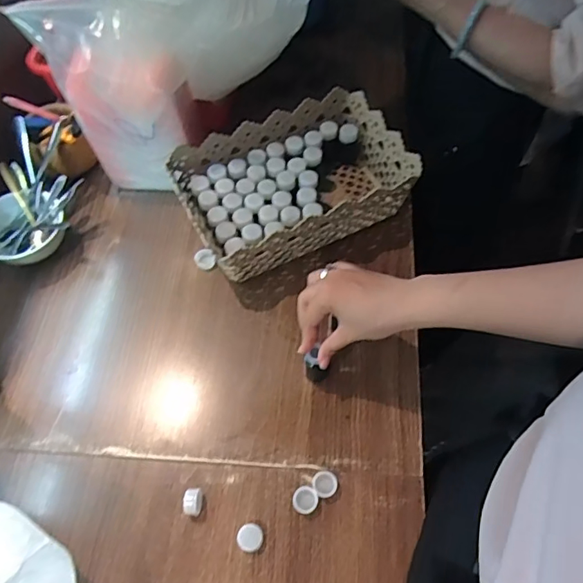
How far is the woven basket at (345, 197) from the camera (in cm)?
68.6
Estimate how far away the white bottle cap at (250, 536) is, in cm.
50.9
